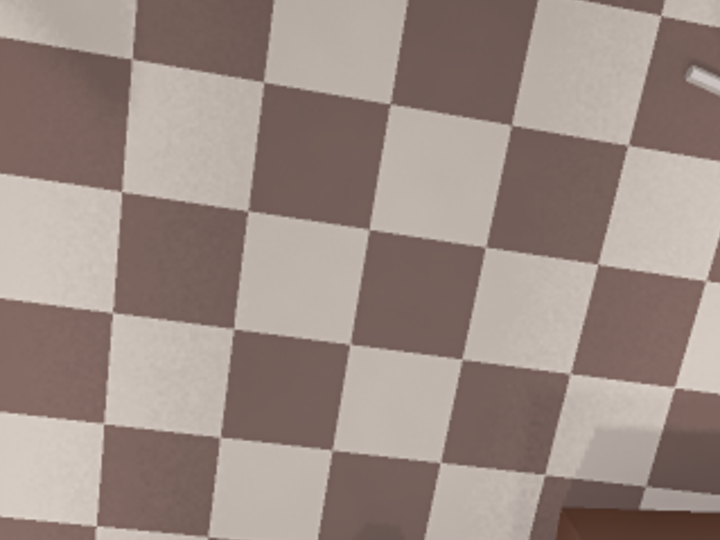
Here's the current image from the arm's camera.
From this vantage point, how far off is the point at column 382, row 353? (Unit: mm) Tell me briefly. Estimated at 198 mm.
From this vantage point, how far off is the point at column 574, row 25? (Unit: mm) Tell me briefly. Estimated at 187 mm.
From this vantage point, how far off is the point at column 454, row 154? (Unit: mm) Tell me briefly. Estimated at 190 mm.
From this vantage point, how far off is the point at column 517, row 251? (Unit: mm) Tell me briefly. Estimated at 196 mm.
